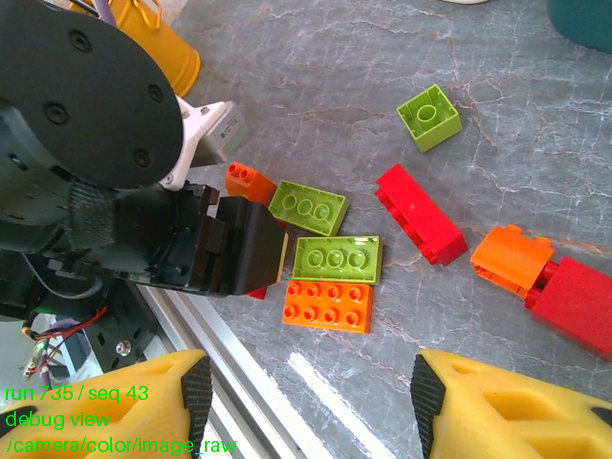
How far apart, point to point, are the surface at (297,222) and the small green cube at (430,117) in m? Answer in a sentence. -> From the surface at (297,222) to the small green cube at (430,117) it is 0.12 m.
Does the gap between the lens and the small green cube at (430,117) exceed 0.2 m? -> yep
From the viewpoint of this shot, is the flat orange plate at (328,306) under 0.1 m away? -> nope
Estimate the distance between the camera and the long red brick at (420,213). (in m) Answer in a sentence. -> Looking through the camera, the long red brick at (420,213) is about 0.22 m away.
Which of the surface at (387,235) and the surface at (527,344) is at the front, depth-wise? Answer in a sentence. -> Comparing the surface at (387,235) with the surface at (527,344), the nearer to the camera is the surface at (527,344).
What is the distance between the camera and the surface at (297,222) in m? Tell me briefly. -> The surface at (297,222) sits 0.29 m from the camera.
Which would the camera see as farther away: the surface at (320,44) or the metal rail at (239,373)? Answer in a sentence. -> As for the surface at (320,44) and the metal rail at (239,373), the farther away is the surface at (320,44).
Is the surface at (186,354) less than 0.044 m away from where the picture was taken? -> nope
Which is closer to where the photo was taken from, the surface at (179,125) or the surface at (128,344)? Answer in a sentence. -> Of the two, the surface at (179,125) and the surface at (128,344), the one nearest the camera is the surface at (179,125).
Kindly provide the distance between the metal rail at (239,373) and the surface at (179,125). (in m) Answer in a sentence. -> The metal rail at (239,373) and the surface at (179,125) are 0.21 m apart.
